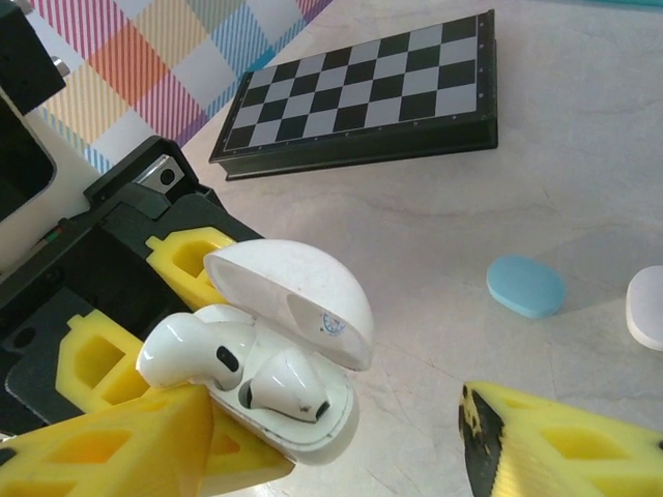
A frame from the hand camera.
[INFO] the pale blue pebble-shaped case at (527, 287) depth from viewpoint (cm): 32
[INFO] lens-to-point (409, 203) distance (cm): 44
[INFO] depth to point (233, 388) (cm): 9
[INFO] point (196, 382) z-depth (cm): 9
